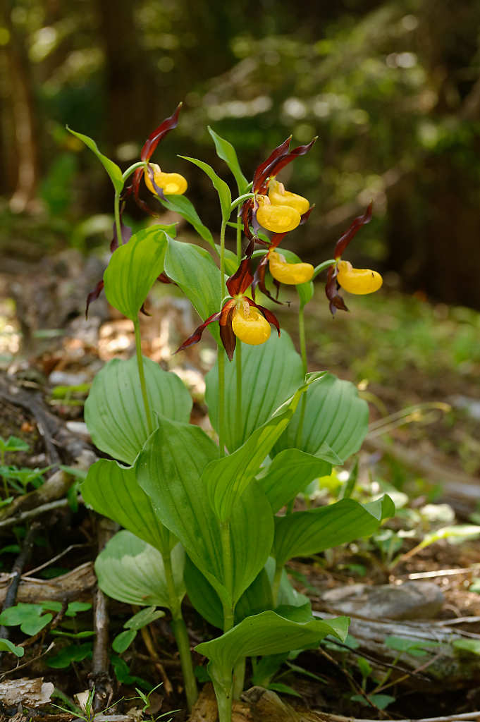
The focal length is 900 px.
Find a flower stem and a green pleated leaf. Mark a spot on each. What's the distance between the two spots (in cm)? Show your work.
Flower stem: pixel (222, 351), depth ≈ 62.0 cm
Green pleated leaf: pixel (194, 508), depth ≈ 62.0 cm
Difference across the image ≈ 11.0 cm
Depth difference = 62.0 - 62.0 = 0.0 cm
Distance = √(difference across the image² + depth difference²) = √(11.0² + 0.0²) = 11.0 cm
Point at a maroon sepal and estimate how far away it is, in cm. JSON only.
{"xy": [352, 231], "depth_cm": 62.2}
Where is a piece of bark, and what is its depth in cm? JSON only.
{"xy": [387, 600], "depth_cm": 78.5}
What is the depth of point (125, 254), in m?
0.62
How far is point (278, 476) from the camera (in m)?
0.63
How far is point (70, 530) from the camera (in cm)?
76.8
